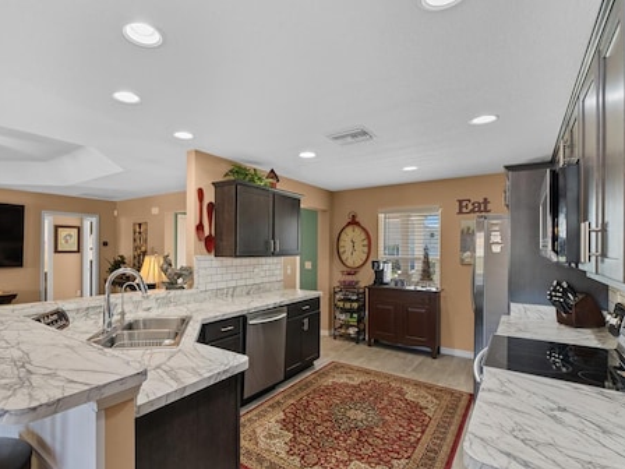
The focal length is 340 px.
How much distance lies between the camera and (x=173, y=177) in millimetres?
4648

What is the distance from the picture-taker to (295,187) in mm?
4839

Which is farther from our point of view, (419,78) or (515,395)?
(419,78)

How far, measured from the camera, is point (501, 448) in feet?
3.22

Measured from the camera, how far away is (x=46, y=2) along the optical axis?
125 centimetres

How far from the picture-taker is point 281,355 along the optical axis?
3.33 m

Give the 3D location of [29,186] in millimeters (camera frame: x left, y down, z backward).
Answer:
(4345, -740, -4642)

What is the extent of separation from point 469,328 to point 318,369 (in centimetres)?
220

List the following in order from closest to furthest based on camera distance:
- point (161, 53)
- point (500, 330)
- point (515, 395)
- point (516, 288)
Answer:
point (515, 395), point (161, 53), point (500, 330), point (516, 288)

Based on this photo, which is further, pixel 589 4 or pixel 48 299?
pixel 48 299

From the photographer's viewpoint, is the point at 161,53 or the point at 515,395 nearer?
the point at 515,395

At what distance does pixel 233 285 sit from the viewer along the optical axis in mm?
3660

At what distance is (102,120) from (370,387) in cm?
347

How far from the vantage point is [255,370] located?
301cm

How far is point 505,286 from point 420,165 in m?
1.57

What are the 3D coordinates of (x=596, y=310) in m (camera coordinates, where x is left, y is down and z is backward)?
(-1.91, 0.54, -2.61)

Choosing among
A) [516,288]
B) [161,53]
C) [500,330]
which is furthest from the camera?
[516,288]

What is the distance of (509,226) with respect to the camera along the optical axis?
3208 mm

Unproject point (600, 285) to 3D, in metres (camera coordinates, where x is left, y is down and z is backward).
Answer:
(-2.06, 0.39, -2.78)

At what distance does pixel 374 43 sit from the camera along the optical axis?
5.61 ft

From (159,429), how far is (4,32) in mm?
1845

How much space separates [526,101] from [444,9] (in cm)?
127

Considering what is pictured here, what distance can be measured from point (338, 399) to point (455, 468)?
1.10 m
